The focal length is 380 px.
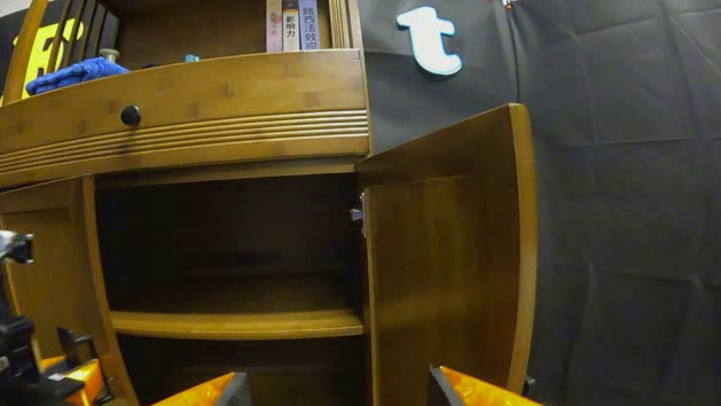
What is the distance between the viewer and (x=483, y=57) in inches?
41.33

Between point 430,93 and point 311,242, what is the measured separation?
1.939 feet

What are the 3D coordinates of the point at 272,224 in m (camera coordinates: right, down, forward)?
(-0.195, 0.053, 0.793)

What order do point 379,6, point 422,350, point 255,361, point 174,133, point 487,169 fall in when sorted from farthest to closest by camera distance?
1. point 379,6
2. point 255,361
3. point 174,133
4. point 422,350
5. point 487,169

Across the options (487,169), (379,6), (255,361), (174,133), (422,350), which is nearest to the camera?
(487,169)

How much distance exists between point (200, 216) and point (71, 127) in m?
0.429

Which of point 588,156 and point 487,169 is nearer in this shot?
point 487,169

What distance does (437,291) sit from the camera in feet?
0.790

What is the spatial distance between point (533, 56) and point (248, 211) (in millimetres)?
1017

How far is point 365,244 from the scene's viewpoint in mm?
413

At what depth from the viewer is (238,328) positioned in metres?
0.421

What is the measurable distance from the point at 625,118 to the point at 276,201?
0.914 metres

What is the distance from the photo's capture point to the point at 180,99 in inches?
15.11

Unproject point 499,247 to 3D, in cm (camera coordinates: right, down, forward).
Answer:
(6.8, 2.4, 16.8)

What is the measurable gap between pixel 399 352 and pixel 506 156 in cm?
25.2

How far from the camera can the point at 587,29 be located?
810mm

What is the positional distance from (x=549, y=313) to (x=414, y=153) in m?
0.999

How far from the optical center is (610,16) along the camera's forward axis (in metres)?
0.725

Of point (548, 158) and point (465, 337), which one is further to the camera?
point (548, 158)

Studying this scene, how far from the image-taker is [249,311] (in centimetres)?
49.4

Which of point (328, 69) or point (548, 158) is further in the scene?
point (548, 158)

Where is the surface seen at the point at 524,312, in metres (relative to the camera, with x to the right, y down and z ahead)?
(0.078, 0.057, 0.153)

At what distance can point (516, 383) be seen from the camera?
15.5 centimetres
